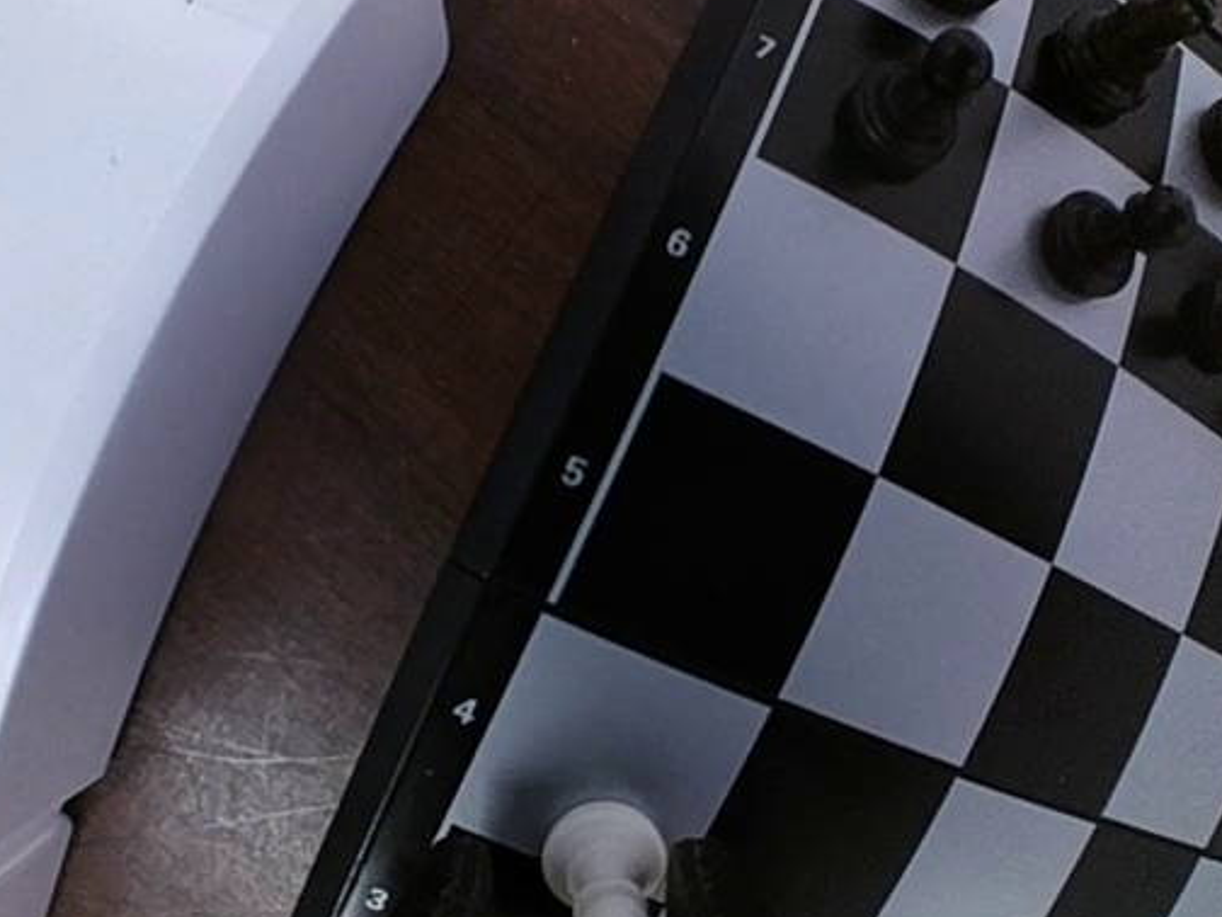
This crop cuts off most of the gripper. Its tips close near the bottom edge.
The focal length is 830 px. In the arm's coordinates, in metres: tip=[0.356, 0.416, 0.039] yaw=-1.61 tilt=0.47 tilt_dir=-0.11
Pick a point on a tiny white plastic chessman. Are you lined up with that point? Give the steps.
Tiny white plastic chessman: at (604, 857)
Spot straight below the gripper: (578, 881)
Gap right in the picture ~ 0.004 m
Gap up in the picture ~ 0.005 m
Picture right, in the arm's axes = (cos(yaw), sin(yaw)) = (cos(-1.61), sin(-1.61)) = (-0.039, -0.999)
Picture up, in the arm's axes = (-sin(yaw), cos(yaw)) = (0.999, -0.039)
Move = gap right * picture right + gap up * picture up = 0.004 * (-0.039, -0.999) + 0.005 * (0.999, -0.039) = (0.005, -0.004) m
Target = tip + move = (0.356, 0.416) + (0.005, -0.004) = (0.361, 0.412) m
Length of the move = sqrt(0.005**2 + (-0.004)**2) = 0.006 m
Lined up (within 0.02 m)? 0.006 < 0.02, so yes
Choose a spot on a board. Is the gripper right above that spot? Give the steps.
Board: at (878, 566)
Spot straight below the gripper: (578, 881)
Gap right in the picture ~ 0.041 m
Gap up in the picture ~ 0.039 m
Picture right, in the arm's axes = (cos(yaw), sin(yaw)) = (cos(-1.61), sin(-1.61)) = (-0.039, -0.999)
Picture up, in the arm's axes = (-sin(yaw), cos(yaw)) = (0.999, -0.039)
Move = gap right * picture right + gap up * picture up = 0.041 * (-0.039, -0.999) + 0.039 * (0.999, -0.039) = (0.037, -0.042) m
Target = tip + move = (0.356, 0.416) + (0.037, -0.042) = (0.393, 0.374) m
Length of the move = sqrt(0.037**2 + (-0.042)**2) = 0.056 m
Lined up (within 0.02 m)? 0.056 >= 0.02, so no
